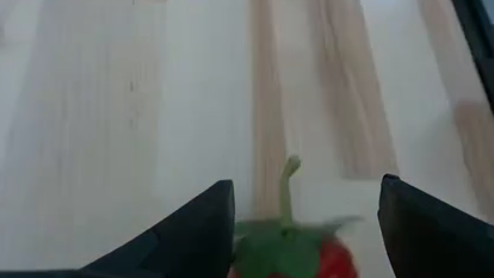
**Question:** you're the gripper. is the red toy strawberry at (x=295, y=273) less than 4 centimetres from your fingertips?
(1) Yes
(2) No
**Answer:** 1

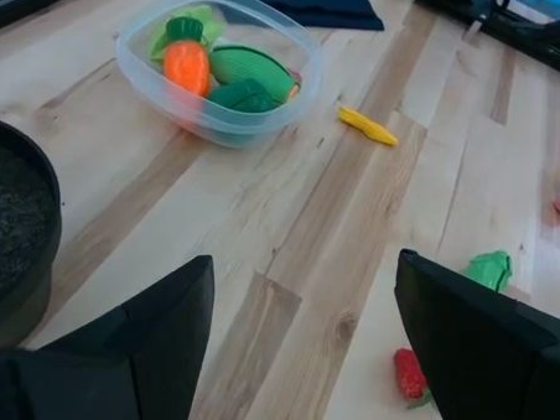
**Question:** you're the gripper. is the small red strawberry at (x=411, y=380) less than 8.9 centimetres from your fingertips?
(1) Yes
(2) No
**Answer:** 2

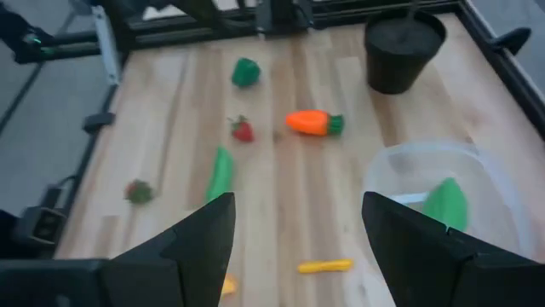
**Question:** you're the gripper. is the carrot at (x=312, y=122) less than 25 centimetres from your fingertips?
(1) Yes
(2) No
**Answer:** 2

